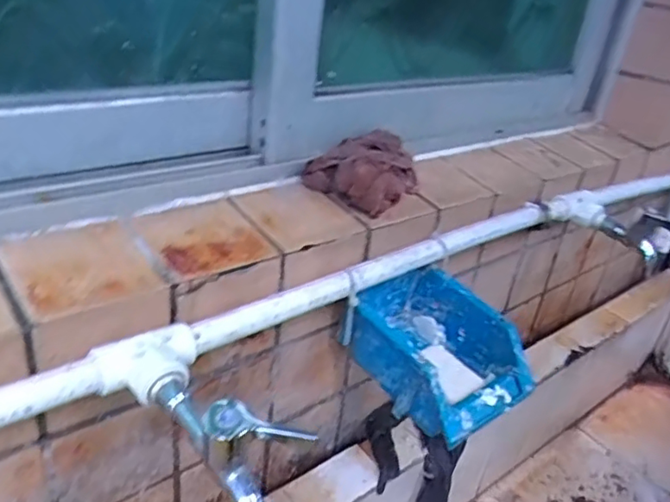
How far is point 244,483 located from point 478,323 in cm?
33.2

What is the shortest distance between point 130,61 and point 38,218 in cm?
15.8

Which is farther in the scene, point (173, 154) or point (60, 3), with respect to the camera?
point (173, 154)

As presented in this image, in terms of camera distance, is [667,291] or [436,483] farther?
[667,291]

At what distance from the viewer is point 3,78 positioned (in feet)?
1.525

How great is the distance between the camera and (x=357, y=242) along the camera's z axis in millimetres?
576

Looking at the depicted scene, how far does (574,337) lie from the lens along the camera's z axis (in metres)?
0.938

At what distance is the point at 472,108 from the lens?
792 mm

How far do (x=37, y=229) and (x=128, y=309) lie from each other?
0.114 meters

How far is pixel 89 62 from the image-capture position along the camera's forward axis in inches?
19.72

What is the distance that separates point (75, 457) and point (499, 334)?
0.403 meters

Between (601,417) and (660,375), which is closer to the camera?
(601,417)

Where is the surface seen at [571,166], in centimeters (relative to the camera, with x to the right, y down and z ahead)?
(33.6, -12.0, 83.6)

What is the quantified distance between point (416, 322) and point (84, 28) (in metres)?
0.443

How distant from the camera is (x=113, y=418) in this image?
47.2 centimetres

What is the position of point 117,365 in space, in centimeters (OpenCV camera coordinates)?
(-15.4, 8.1, 41.6)

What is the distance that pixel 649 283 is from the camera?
1116 mm

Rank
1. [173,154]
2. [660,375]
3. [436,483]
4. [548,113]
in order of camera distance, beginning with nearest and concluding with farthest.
[173,154] → [436,483] → [548,113] → [660,375]

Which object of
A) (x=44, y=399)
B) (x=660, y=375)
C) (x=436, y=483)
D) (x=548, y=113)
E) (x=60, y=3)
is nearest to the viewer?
(x=44, y=399)

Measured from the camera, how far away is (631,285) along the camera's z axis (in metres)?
1.125

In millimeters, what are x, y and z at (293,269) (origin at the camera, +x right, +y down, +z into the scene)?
(-38, 17, 538)

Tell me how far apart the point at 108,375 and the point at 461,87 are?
21.82 inches

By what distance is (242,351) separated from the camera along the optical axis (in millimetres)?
535
